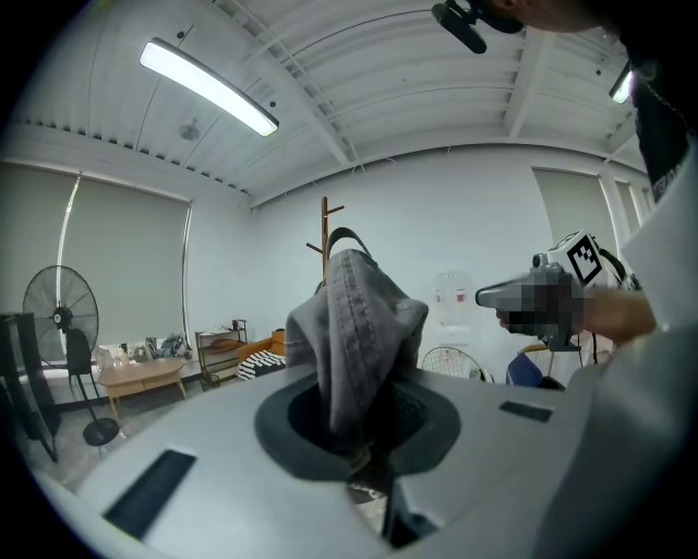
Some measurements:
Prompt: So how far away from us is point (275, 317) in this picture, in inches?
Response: roughly 92.2in

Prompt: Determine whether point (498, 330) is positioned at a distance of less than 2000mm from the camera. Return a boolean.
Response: true

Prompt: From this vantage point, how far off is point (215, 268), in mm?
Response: roughly 2079mm

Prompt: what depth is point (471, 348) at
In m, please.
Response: roughly 1.159m

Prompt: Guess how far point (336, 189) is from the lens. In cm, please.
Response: roughly 205.1cm

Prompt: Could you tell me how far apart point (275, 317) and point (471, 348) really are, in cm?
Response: roughly 247.4cm

